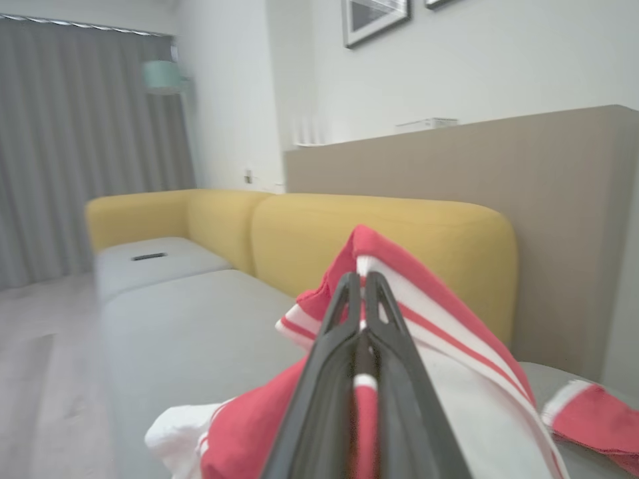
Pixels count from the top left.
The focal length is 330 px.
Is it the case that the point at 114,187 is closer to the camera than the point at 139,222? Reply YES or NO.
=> NO
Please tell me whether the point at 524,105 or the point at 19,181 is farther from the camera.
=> point at 19,181
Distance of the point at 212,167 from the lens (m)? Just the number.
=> 2.98
